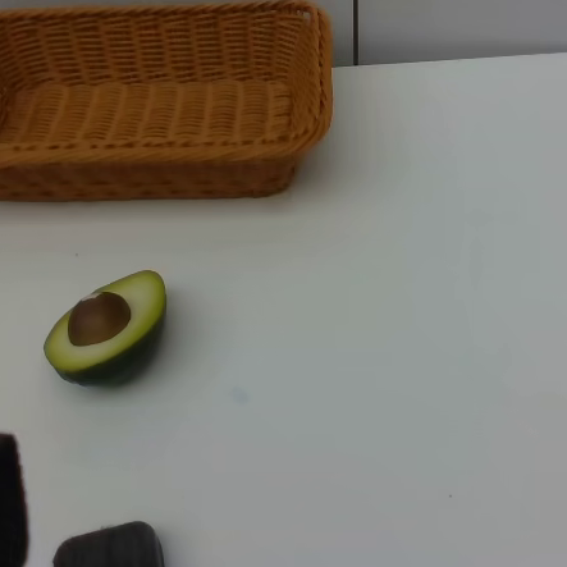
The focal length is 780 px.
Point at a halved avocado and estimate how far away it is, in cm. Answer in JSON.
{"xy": [109, 328], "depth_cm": 43.8}
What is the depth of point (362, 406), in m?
0.439
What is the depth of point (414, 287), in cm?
49.7
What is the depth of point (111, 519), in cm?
40.3
